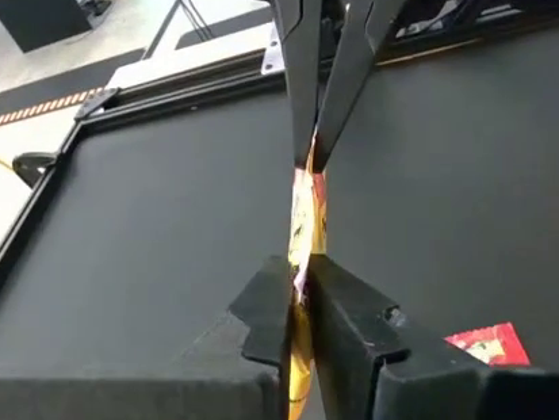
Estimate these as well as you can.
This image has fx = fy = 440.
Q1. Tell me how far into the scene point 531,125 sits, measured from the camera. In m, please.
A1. 0.371m.

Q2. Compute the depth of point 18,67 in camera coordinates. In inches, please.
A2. 153.9in.

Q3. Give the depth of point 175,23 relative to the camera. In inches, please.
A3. 127.8in.

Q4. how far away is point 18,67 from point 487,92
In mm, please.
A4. 4529mm.

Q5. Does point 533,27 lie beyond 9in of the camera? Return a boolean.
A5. True

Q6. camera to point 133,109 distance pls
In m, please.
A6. 0.598m.

